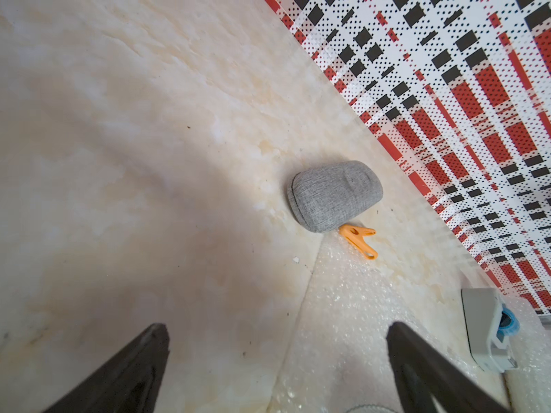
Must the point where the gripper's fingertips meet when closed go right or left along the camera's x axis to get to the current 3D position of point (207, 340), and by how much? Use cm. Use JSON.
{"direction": "left", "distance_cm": 4.2}

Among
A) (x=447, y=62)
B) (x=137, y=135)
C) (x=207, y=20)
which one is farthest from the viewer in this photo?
(x=447, y=62)

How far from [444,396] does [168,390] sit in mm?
128

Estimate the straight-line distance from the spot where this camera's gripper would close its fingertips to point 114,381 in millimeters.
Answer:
55

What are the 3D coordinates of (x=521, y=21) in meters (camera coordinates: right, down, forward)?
(0.336, -0.238, 0.312)

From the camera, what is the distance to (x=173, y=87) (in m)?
0.196

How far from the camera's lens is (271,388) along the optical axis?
0.159 m

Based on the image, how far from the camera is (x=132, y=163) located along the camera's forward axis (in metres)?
0.154

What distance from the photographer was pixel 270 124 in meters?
0.259

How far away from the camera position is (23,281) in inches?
4.21

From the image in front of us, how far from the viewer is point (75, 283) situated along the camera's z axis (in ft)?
0.385

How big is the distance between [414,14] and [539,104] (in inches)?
9.58

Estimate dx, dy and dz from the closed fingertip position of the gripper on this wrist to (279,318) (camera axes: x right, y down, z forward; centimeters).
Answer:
(0.3, 3.2, 8.5)

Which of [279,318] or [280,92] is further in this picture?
[280,92]

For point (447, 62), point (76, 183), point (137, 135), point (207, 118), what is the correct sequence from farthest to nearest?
point (447, 62) → point (207, 118) → point (137, 135) → point (76, 183)

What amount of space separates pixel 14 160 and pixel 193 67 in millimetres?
152

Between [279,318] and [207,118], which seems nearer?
[279,318]

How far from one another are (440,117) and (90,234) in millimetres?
540

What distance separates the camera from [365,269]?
27.0cm

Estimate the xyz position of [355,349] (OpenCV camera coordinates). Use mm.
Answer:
(75, 125, 218)

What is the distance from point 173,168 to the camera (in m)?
0.171

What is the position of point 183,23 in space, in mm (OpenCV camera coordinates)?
(-92, -172, 231)

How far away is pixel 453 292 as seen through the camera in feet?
1.328

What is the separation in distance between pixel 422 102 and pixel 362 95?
108 millimetres

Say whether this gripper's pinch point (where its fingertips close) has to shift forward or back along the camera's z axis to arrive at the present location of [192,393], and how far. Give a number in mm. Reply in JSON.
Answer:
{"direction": "forward", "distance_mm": 35}

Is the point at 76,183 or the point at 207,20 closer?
the point at 76,183

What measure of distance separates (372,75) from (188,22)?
0.330 m
